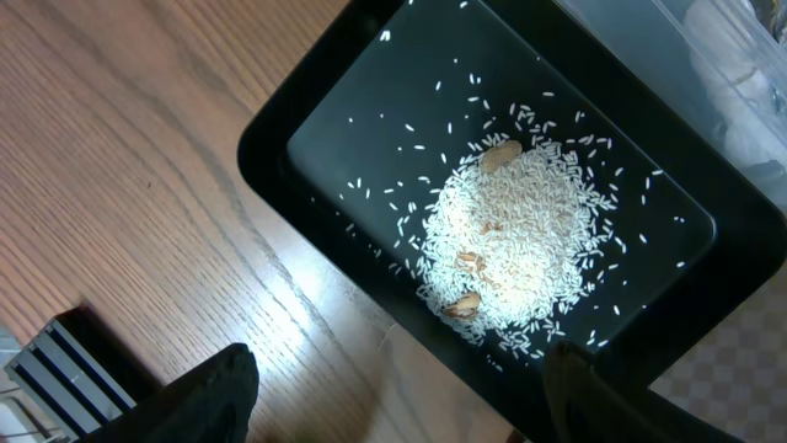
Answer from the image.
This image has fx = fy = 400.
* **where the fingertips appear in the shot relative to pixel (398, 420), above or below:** above
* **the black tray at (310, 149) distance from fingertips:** 198 millimeters
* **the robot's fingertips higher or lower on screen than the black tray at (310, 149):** lower
